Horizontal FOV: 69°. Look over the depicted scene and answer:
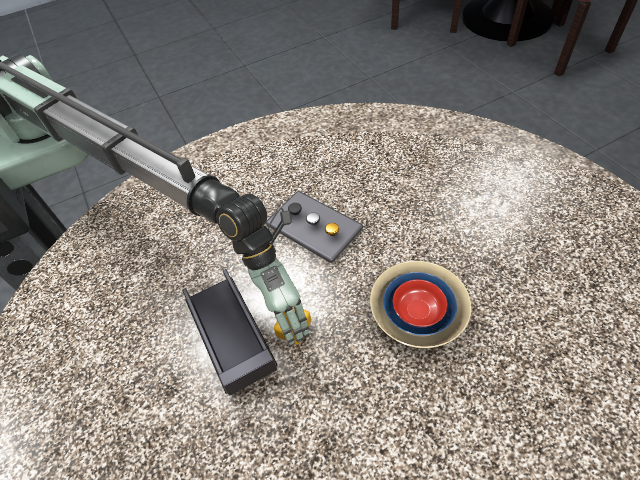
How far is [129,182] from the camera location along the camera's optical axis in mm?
1357

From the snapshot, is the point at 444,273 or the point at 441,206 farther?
the point at 441,206

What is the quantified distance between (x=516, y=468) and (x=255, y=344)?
552 mm

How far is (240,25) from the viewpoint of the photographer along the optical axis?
343.3 cm

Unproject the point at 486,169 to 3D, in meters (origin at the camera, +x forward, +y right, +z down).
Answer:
(1.282, 0.459, -0.194)

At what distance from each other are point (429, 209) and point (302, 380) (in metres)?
0.550

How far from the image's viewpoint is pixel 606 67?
2796 mm

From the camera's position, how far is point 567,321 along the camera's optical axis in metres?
0.992

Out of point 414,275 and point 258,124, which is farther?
point 258,124

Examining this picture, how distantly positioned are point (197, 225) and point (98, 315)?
1.064 feet

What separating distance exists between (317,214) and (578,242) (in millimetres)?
632

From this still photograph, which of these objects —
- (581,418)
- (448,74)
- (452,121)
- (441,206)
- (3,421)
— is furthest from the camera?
(448,74)

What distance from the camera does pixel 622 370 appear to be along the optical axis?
3.021 ft

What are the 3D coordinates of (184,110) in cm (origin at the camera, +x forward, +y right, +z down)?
(284.9, -83.0, -79.3)

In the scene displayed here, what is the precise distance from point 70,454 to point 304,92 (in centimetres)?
240.5

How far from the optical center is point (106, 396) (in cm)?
96.7

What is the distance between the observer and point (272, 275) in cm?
86.9

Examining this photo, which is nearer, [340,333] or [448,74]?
[340,333]

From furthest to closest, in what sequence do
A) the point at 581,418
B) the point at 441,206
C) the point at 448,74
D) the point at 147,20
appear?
the point at 147,20 > the point at 448,74 > the point at 441,206 > the point at 581,418

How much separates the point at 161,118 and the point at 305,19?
4.483 ft

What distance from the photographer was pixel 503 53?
2.965m

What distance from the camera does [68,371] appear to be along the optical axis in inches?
39.68

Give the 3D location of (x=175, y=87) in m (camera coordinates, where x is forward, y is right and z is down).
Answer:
(3.007, -0.934, -0.986)
